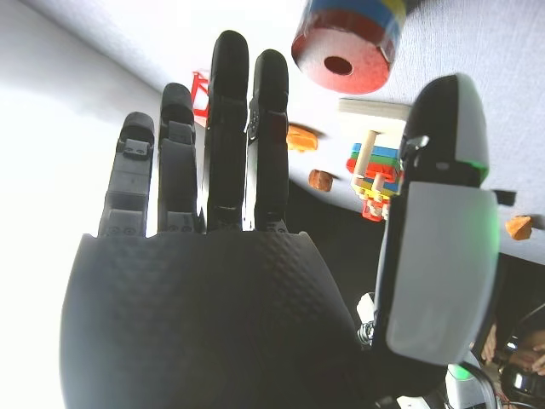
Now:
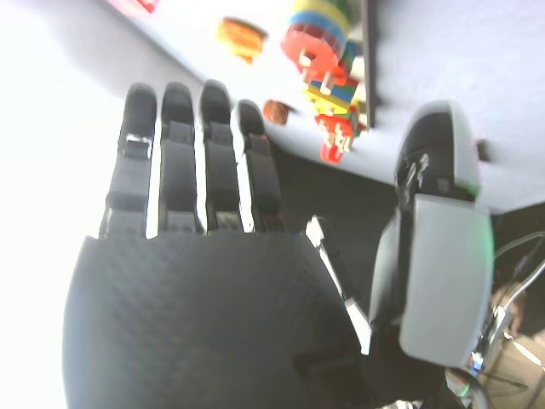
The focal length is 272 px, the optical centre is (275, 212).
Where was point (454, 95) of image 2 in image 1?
[508, 189]
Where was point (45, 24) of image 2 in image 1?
[117, 124]
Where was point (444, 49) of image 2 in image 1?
[500, 160]
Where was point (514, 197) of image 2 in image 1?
out of view
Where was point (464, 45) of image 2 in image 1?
[522, 160]
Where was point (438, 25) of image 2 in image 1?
[495, 146]
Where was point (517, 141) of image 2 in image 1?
out of view
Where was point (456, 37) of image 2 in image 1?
[514, 155]
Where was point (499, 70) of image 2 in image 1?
out of view
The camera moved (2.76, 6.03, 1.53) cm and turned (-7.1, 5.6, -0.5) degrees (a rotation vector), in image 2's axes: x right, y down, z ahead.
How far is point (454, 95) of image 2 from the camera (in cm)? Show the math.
In image 1: (508, 189)
Lens distortion: too large to triangulate
Depth by eye ≈ 25.5 cm
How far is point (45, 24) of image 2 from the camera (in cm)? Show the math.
In image 1: (117, 124)
Lens distortion: too large to triangulate
Depth by eye ≈ 30.0 cm
